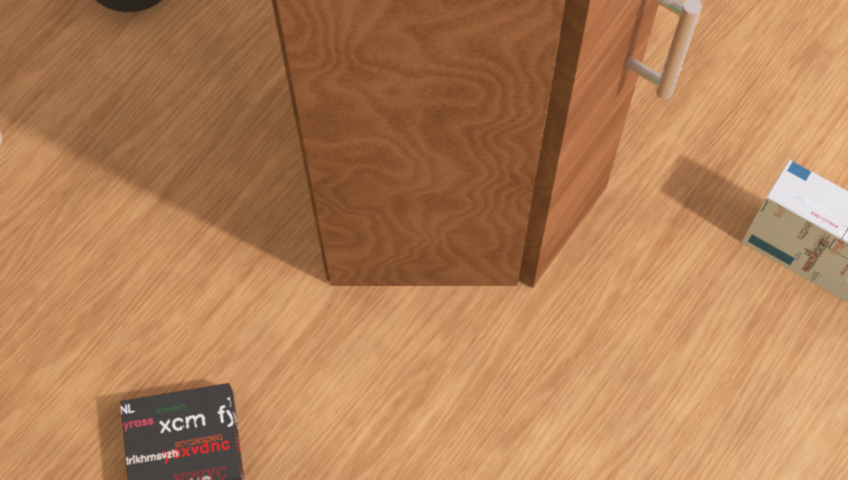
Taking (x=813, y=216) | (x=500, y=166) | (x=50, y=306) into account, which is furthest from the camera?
(x=50, y=306)

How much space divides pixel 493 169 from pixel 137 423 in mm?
353

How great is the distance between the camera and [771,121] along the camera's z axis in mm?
1189

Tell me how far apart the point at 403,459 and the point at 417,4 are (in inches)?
17.86

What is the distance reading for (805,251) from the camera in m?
1.097

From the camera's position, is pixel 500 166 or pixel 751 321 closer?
pixel 500 166

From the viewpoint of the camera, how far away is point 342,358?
1.112 meters

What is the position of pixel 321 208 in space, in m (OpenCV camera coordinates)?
(-0.073, -0.022, 0.988)

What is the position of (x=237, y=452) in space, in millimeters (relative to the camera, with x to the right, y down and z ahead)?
(-141, 161, 1056)

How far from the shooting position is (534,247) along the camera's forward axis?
1.056m

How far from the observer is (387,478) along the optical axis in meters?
1.075

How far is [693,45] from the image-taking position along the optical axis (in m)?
1.218

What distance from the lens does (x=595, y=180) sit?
1.089m

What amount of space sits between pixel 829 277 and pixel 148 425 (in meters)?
0.547

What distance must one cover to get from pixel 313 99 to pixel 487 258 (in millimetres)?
286

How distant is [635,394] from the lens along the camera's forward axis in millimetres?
1099

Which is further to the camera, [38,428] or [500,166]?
[38,428]

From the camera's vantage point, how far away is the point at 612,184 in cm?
116.8

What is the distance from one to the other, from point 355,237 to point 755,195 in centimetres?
35.3

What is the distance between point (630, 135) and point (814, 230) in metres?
0.192

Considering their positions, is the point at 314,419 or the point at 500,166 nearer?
the point at 500,166

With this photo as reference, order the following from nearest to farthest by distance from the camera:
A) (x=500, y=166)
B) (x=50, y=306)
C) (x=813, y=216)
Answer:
1. (x=500, y=166)
2. (x=813, y=216)
3. (x=50, y=306)

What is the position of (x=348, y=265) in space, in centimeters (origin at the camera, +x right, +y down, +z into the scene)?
(-5.9, 2.0, 109.2)
